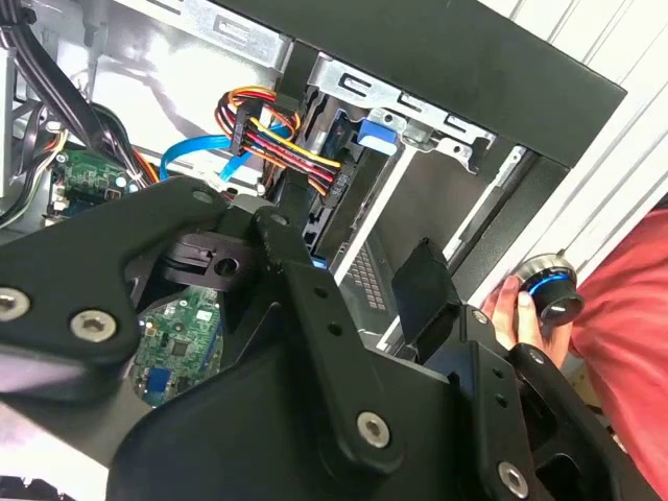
Q: What depth does the camera see the red sleeve at pixel <626, 356> at? Roughly is fine.
A: Approximately 0.63 m.
Q: Which is more close to camera, point <266, 427> or point <468, 237>?
A: Point <266, 427>.
Q: depth from camera for point <103, 22>
Roughly is fine.
A: Approximately 0.23 m.
Q: hey which is further back, point <653, 104> or point <559, 482>
A: Point <653, 104>.
Q: Please tell me the depth of point <208, 188> as seen from the camera. Roughly is fine.
A: Approximately 0.11 m.
Q: Along the viewing direction, how far away is point <600, 30>? Roughly is fine.
A: Approximately 0.32 m.
Q: I need the actual distance from the red sleeve at pixel <626, 356> to point <653, 104>, not the on-screen one. Roughly is fine.
A: Approximately 0.43 m.
